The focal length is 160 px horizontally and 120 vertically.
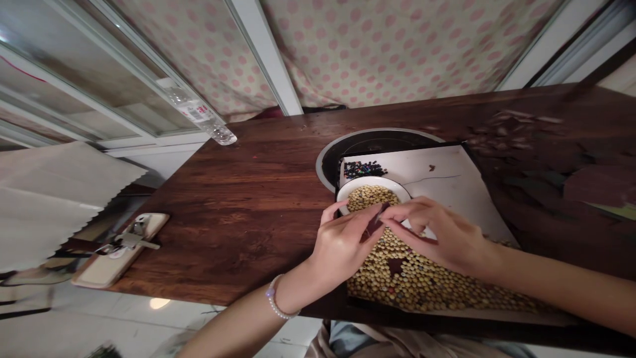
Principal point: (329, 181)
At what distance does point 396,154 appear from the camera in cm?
35.0

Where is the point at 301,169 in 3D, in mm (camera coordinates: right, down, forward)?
(-68, -37, 380)

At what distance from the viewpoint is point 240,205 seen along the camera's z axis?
1.109 ft

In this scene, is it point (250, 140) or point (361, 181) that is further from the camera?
point (250, 140)

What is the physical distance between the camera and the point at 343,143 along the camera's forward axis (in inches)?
16.65

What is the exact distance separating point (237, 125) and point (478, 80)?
905mm

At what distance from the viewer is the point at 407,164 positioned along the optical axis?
32.7cm

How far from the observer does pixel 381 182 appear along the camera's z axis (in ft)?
0.890

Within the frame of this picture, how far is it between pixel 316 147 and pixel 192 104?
340mm

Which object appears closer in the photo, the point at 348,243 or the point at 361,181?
the point at 348,243

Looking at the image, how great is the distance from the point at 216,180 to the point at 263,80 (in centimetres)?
46.1

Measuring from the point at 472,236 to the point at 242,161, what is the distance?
49.6 cm

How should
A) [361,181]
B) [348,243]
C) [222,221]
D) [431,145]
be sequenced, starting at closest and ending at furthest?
[348,243] → [361,181] → [222,221] → [431,145]

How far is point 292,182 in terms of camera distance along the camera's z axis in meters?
0.357

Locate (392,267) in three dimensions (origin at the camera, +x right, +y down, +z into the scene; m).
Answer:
(0.084, 0.152, 0.208)

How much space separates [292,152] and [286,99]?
0.301 m

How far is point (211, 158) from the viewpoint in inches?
18.83

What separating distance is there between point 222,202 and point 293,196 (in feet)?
0.540

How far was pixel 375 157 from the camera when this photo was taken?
14.09 inches

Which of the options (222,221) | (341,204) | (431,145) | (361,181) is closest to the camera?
(341,204)

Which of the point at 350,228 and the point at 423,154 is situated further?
the point at 423,154

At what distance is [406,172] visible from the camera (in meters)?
0.315

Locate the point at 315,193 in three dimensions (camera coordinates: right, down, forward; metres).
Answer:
(-0.029, 0.035, 0.327)
